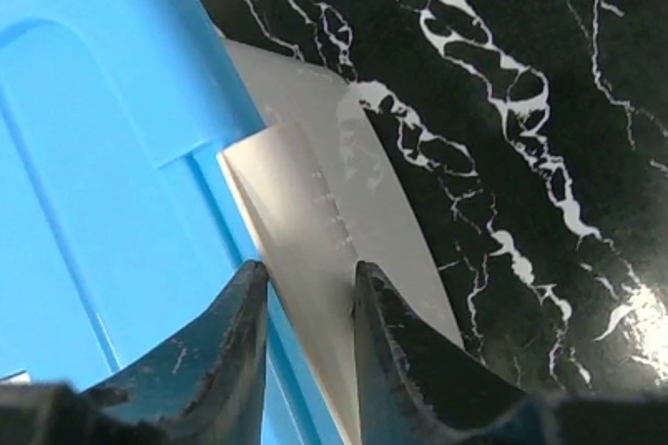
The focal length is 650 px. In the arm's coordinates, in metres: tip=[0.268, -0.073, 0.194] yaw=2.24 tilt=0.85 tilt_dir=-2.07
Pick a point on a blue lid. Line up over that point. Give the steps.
Blue lid: at (7, 205)
Spot straight below the gripper: (311, 281)
Gap right in the picture ≈ -0.092 m
Gap up in the picture ≈ 0.014 m
Picture right, in the arm's axes = (cos(yaw), sin(yaw)) = (cos(2.24), sin(2.24)) = (-0.620, 0.784)
Picture up, in the arm's axes = (-sin(yaw), cos(yaw)) = (-0.784, -0.620)
Move = gap right × picture right + gap up × picture up = -0.092 × (-0.620, 0.784) + 0.014 × (-0.784, -0.620) = (0.046, -0.081) m
Goal = tip + move = (0.268, -0.073) + (0.046, -0.081) = (0.314, -0.154) m
Length of the move = √(0.046² + (-0.081)²) = 0.093 m
Lined up before moving (within 0.02 m)? 0.093 ≥ 0.02, so no
